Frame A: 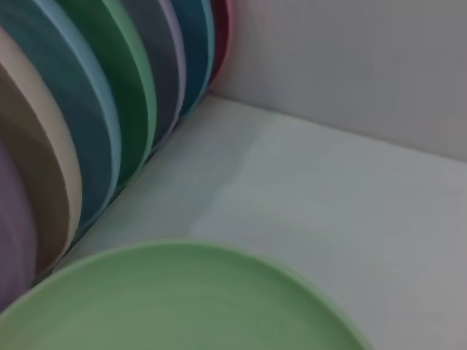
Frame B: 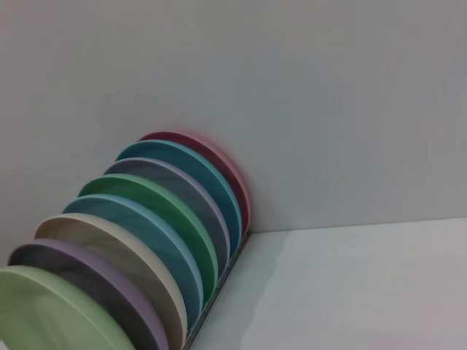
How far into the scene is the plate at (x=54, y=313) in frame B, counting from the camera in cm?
Roughly 36.7 centimetres.

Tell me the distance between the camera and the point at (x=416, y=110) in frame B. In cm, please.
Its depth is about 41.8 centimetres.

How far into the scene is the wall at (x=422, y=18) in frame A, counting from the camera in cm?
Roughly 39.3 centimetres.

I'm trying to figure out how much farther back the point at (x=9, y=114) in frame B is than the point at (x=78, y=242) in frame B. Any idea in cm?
The point at (x=9, y=114) in frame B is 24.5 centimetres farther back.

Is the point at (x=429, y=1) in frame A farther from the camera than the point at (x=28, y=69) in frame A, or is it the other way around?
Probably the point at (x=429, y=1) in frame A.

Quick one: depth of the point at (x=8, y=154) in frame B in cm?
Roughly 75.5 centimetres.

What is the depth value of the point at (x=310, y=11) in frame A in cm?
The depth is 43.1 centimetres.

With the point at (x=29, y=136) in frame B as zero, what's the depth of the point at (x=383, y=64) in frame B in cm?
Just about -28.9 centimetres.

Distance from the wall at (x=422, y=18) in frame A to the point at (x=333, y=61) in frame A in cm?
About 7.3 centimetres, straight-line.

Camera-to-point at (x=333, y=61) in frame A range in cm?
Roughly 44.9 centimetres.

